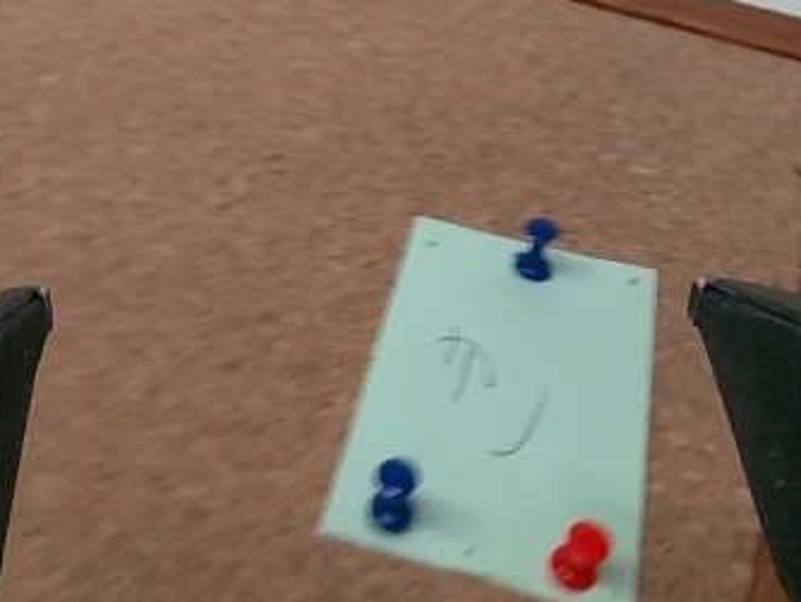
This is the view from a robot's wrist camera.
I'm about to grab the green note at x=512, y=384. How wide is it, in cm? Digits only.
5.2
